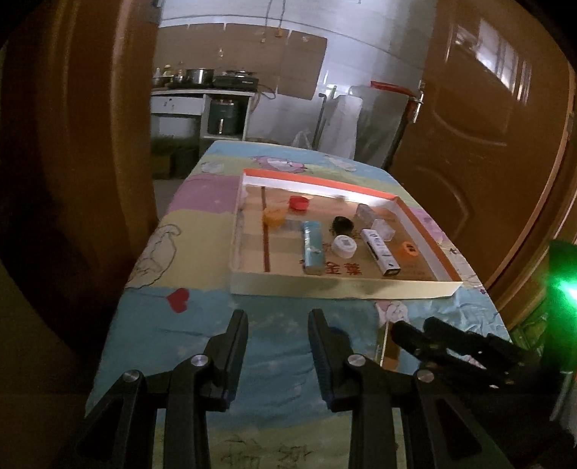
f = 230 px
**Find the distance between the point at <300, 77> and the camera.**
Estimated at 172.0 cm.

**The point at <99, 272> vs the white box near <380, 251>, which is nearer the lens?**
I'd say the point at <99, 272>.

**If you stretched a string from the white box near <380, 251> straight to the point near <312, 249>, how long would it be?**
Estimated: 9.6 cm.

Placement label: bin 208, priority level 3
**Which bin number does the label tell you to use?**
Bin 208

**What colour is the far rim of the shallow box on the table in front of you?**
The far rim of the box is orange-red.

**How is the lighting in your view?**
The middle of the scene is lit well enough to see clearly, while the left side and the gripper are quite dark.

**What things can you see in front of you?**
I can see a shallow box of small objects on a table with a patterned cloth, black gripper fingers, a brown door, and a stand with pots in the background.

